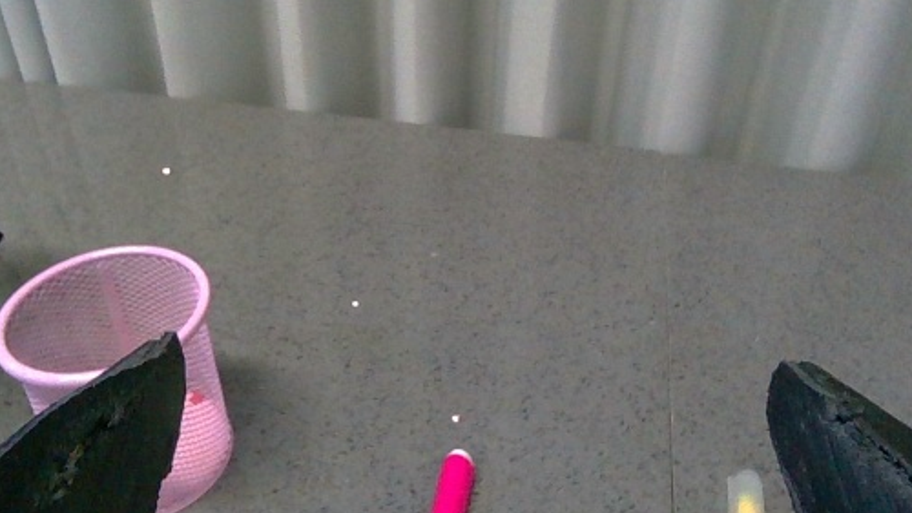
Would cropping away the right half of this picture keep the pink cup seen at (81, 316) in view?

yes

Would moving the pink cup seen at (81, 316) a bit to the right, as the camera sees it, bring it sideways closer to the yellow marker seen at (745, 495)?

yes

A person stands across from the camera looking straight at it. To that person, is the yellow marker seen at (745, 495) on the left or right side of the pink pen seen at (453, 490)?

left

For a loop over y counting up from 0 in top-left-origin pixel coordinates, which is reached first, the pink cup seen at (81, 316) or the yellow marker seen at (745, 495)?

the pink cup

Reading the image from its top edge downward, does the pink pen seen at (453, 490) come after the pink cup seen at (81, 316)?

yes

